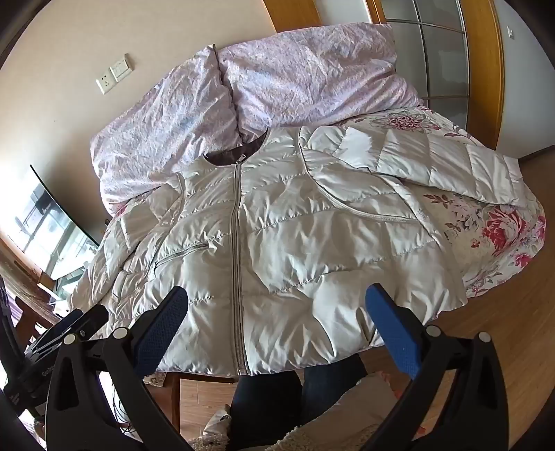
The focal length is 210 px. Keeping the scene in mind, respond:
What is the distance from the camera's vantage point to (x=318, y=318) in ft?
0.702

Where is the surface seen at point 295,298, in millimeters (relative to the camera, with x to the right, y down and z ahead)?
(22, 86, 248)

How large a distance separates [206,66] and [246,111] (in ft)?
0.680

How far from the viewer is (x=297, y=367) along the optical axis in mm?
189

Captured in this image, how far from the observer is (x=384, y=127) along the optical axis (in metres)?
0.460

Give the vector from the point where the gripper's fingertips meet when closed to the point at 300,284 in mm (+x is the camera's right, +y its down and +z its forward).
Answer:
(28, 35, 127)

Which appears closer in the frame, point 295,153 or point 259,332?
point 259,332

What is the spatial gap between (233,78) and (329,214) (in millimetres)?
509

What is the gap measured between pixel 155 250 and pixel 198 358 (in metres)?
0.244

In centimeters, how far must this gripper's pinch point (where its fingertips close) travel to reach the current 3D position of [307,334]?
11.2

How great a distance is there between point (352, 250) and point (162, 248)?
32.6 centimetres

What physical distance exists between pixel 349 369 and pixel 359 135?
1.596 feet

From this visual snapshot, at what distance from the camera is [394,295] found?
0.202 m

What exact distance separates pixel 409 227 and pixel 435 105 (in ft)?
4.254

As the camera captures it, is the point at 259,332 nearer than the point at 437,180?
Yes

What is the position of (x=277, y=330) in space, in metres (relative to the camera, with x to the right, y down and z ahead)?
(0.001, 0.114, 0.215)

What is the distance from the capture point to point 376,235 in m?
0.259

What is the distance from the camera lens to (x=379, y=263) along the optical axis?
0.777 ft

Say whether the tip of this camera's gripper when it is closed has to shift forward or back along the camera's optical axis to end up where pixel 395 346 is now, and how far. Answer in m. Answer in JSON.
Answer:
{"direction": "back", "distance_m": 0.061}

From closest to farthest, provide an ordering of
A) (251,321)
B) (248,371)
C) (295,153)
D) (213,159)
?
(248,371)
(251,321)
(295,153)
(213,159)

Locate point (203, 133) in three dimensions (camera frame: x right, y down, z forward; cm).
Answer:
(-21.6, -27.1, 56.2)

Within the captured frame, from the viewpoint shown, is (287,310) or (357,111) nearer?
(287,310)

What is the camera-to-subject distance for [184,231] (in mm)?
358

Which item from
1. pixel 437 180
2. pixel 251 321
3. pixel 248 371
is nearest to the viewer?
pixel 248 371

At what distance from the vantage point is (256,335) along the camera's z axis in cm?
21.8

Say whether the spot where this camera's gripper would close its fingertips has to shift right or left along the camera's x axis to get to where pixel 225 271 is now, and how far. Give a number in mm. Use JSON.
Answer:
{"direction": "left", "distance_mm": 73}

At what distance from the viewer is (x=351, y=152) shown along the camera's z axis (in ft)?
1.232
